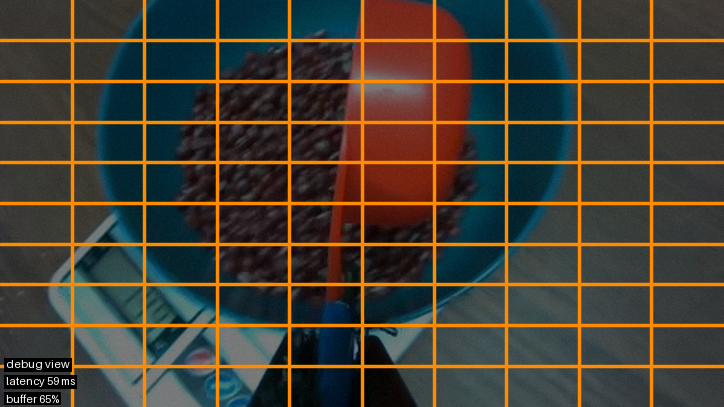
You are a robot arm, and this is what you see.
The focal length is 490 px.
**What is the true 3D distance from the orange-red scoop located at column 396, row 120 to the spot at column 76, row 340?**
21.7 cm

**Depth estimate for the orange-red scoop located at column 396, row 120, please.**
13.4 cm

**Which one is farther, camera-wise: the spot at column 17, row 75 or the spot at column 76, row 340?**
the spot at column 17, row 75

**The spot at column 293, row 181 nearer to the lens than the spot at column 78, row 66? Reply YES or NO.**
YES

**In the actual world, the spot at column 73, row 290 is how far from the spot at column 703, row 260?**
31.4 cm

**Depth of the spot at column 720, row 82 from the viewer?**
27.9 cm

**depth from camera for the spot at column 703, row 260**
24.9 cm

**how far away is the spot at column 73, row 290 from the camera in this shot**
24.4 cm

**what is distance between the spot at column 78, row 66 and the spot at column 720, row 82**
38.8 cm

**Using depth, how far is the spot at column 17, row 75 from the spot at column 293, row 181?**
22.9 cm

